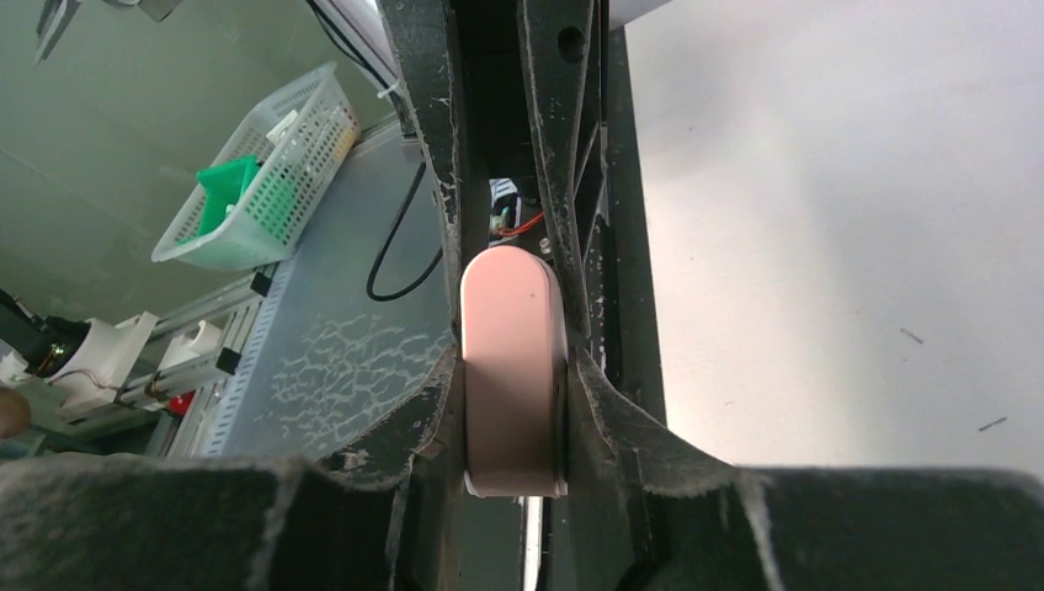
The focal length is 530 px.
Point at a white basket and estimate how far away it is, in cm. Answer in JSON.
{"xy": [251, 240], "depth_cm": 71.3}
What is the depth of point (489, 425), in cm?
12.5
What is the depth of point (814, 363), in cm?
30.9
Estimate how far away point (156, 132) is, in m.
1.316
